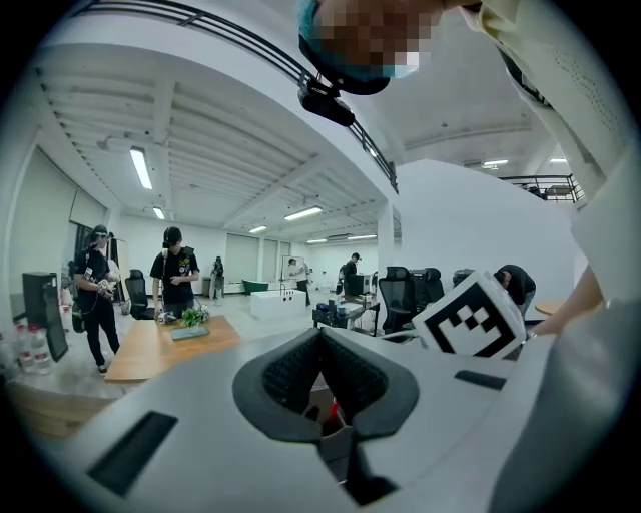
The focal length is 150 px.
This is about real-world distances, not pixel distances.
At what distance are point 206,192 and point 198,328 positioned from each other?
3.241 meters

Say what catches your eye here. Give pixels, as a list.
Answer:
- red pen (333,408)

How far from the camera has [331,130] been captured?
58.73 inches

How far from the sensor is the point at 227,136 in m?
1.499

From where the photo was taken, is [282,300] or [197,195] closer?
[197,195]

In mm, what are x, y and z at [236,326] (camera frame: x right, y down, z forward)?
(-1980, 1648, 3133)

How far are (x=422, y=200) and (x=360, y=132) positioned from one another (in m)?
2.250

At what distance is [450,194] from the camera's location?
289.8 centimetres

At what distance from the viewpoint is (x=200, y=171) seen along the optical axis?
2.135 meters

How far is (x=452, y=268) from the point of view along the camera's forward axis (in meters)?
2.840

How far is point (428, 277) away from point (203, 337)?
2.602 m

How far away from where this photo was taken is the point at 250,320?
11.827 feet

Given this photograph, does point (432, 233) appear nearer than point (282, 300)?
Yes

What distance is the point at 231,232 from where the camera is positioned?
19.239 ft

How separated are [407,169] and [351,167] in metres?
2.793

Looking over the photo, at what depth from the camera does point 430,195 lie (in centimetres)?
319.7

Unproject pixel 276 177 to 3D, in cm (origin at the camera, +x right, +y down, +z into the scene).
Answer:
(-83.4, -150.9, 264.1)

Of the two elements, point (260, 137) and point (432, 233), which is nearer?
point (260, 137)
